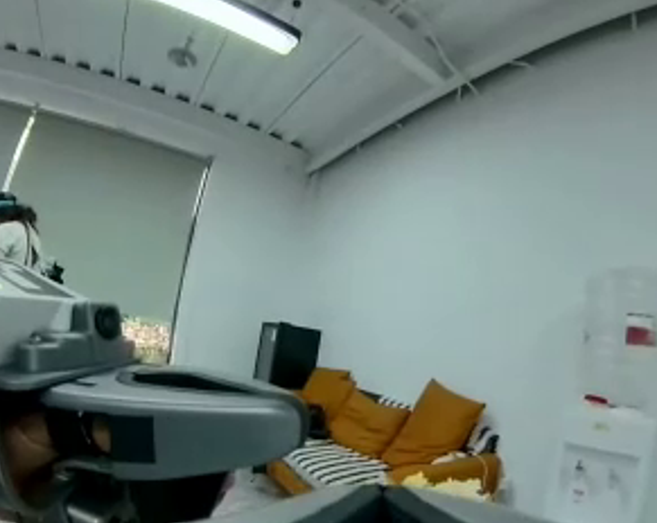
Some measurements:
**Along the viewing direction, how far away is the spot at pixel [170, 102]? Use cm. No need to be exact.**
307 centimetres.

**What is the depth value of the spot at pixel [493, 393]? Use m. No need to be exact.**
1.41 metres.

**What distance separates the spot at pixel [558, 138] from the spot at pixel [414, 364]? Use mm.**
1494 millimetres.

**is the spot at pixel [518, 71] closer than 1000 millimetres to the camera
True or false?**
False.

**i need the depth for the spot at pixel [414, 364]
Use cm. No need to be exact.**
191 centimetres.

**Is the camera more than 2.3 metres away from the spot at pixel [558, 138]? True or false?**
False.

